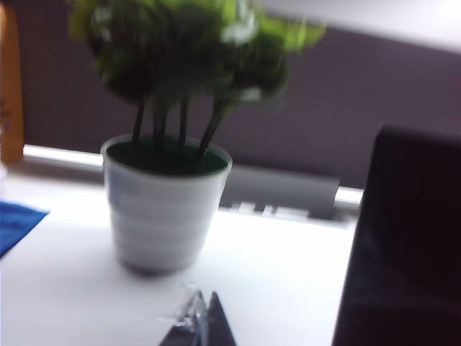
In the pointing direction, the distance still to close between the jaws and the potted plant near (x=166, y=209) is 0.235 m.
Centering the tool tip on the potted plant near (x=166, y=209) calls for a sideways translation of 0.072 m to the left.
